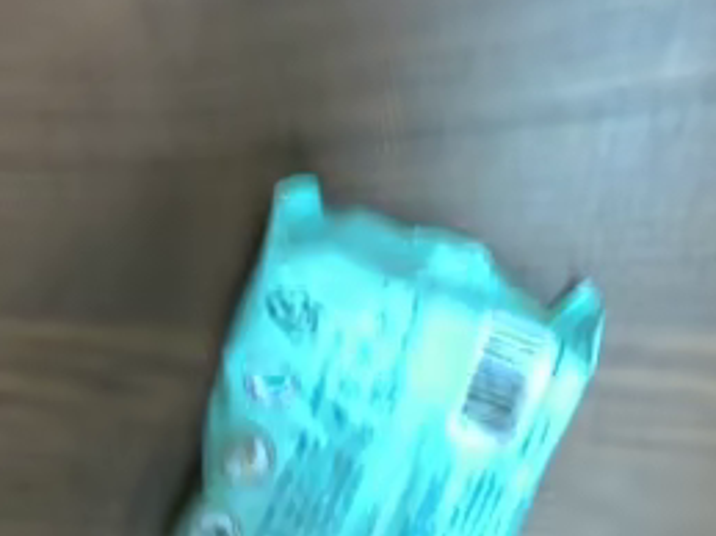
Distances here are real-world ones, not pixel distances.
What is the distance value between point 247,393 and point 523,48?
3.90 inches

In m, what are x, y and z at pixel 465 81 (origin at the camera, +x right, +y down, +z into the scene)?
(0.025, -0.042, 0.209)

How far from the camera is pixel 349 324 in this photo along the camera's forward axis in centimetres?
18.6

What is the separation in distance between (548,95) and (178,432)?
0.395 feet

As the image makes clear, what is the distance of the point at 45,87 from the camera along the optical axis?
21.3 cm

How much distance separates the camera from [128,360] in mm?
221

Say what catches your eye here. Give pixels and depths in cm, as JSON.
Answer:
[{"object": "small white barcode label", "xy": [507, 377], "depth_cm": 18.5}]

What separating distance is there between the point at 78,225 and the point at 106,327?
0.025 metres

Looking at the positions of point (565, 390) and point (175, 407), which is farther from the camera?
point (175, 407)

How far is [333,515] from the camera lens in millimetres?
189

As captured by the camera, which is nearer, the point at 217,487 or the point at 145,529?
the point at 217,487

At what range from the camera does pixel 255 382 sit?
19.0 centimetres

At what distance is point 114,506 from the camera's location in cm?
22.6

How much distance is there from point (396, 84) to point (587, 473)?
0.105 meters

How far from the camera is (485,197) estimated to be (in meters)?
0.212

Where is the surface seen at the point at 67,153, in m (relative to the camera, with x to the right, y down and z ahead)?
(-0.068, -0.026, 0.215)

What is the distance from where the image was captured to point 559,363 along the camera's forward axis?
18.9cm
